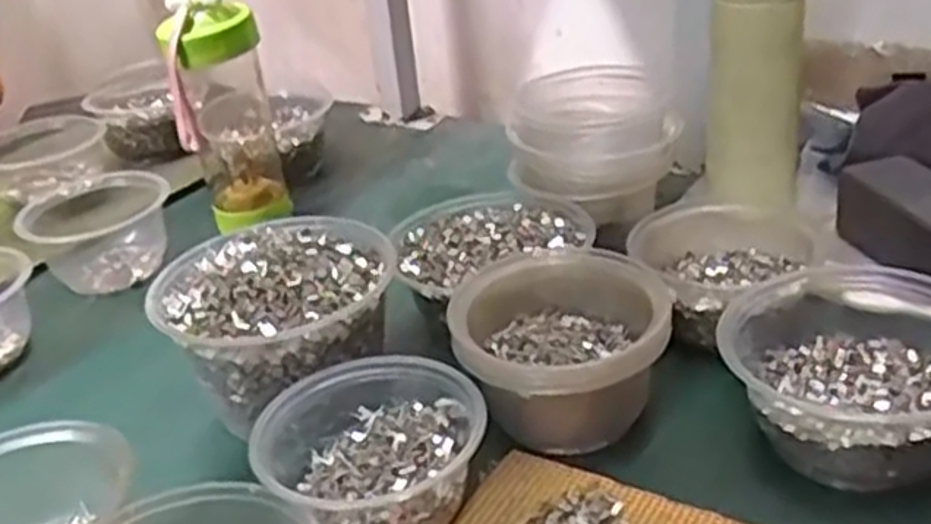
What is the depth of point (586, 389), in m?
0.507
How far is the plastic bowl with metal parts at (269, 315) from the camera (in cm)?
59.7
